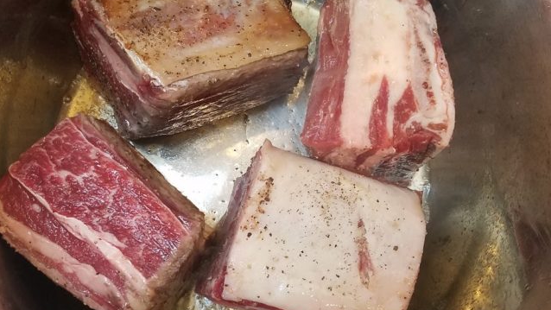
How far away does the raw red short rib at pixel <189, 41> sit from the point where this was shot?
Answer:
14.4 in
